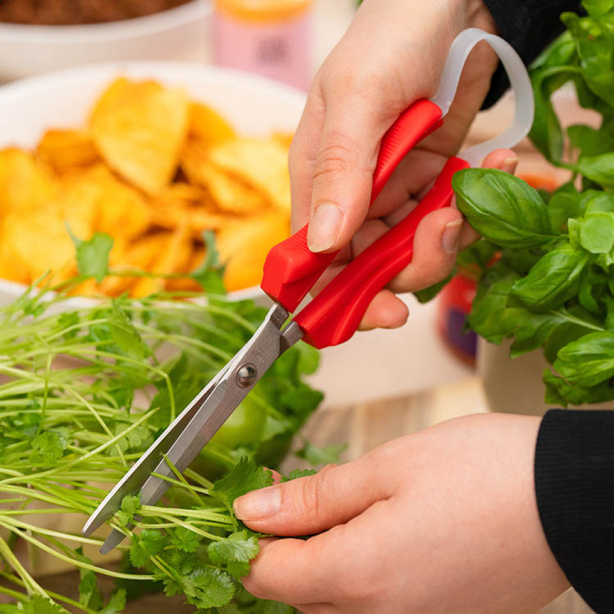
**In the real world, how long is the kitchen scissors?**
20.3 cm

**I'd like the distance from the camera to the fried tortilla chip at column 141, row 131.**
64.2 cm

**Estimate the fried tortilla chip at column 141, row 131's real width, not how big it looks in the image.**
5.9 cm

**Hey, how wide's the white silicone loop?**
4.3 cm

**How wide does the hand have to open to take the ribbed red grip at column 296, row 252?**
2.1 cm

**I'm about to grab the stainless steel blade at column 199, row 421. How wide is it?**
1.1 cm

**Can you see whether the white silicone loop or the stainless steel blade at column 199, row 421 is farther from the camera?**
the white silicone loop

